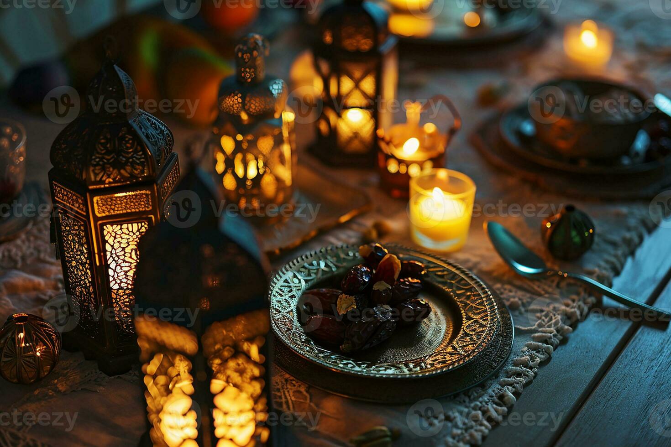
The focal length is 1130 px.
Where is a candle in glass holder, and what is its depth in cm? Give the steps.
Position in the image: (412, 148)
Edges: (382, 188), (448, 101)
Span in the image = √((448 - 382)² + (188 - 101)²) = 109 px
True span ≈ 10.6 cm
Distance = focal length · true span / span in the image = 1130 · 10.6 / 109 = 109.9 cm
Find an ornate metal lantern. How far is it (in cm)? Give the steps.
Position in the image: (108, 211)
Edges: (100, 366), (116, 66)
Span in the image = √((116 - 100)² + (366 - 66)²) = 300 px
True span ≈ 21.8 cm
Distance = focal length · true span / span in the image = 1130 · 21.8 / 300 = 82.1 cm
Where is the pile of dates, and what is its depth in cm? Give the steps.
Position in the image: (365, 302)
Edges: (305, 332), (425, 271)
Span in the image = √((425 - 305)² + (332 - 271)²) = 135 px
True span ≈ 10.3 cm
Distance = focal length · true span / span in the image = 1130 · 10.3 / 135 = 86.2 cm
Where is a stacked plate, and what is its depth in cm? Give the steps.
Position in the image: (411, 350)
Edges: (272, 324), (511, 342)
Span in the image = √((511 - 272)² + (342 - 324)²) = 240 px
True span ≈ 18.2 cm
Distance = focal length · true span / span in the image = 1130 · 18.2 / 240 = 85.7 cm
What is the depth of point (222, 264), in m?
0.717
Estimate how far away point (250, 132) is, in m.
1.019
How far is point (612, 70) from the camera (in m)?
1.381
